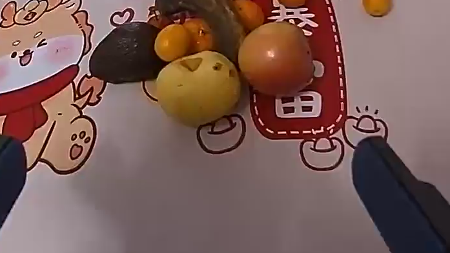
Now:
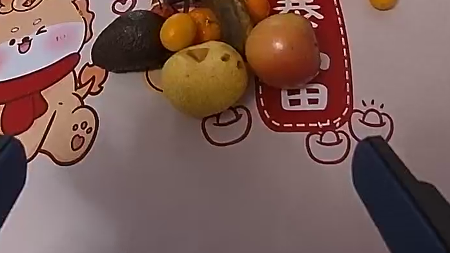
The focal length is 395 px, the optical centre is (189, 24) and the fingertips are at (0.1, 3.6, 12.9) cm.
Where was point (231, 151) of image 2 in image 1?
[225, 158]
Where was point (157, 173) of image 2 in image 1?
[153, 180]
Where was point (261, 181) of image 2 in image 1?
[256, 187]
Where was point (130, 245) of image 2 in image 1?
[128, 248]
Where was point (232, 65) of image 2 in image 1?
[224, 74]
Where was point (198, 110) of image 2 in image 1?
[192, 119]
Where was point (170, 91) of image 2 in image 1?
[164, 100]
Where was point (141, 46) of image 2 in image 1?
[137, 56]
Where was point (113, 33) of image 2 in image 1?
[110, 44]
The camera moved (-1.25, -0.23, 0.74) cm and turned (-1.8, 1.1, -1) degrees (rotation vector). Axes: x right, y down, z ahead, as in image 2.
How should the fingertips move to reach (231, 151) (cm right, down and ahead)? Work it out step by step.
In image 1: (225, 158)
Lens distortion: small
Without the rotation = (225, 158) rotated by (1.8, -1.1, 1) degrees = (215, 145)
Disparity in x = 215 - 231 = -16 px
Pixels from centre = 215 - 189 = 26 px
Depth = (focal length * move right - pixels from centre * move ahead) / disparity = (395 * (-1.25) - 26 * 0.74) / (-16) = (-493.75 - 19.24) / (-16) = -512.99 / (-16) = 32.1 cm
Right of the camera: about 3.5 cm
Down from the camera: about 10.7 cm
Offset = (right, down, depth) - fingertips = (3.5, 10.7, 32.1) - (0.1, 3.6, 12.9) = (3.4, 7.1, 19.2) cm
Is that point where the fingertips would close? no
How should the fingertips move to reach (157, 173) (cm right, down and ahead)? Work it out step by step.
In image 1: (153, 180)
Lens distortion: too large to triangulate
Estimated depth: about 32.4 cm
Right of the camera: about -2.7 cm
Down from the camera: about 12.9 cm
Offset = (right, down, depth) - fingertips = (-2.7, 12.9, 32.4) - (0.1, 3.6, 12.9) = (-2.8, 9.3, 19.5) cm
Is that point where the fingertips would close? no
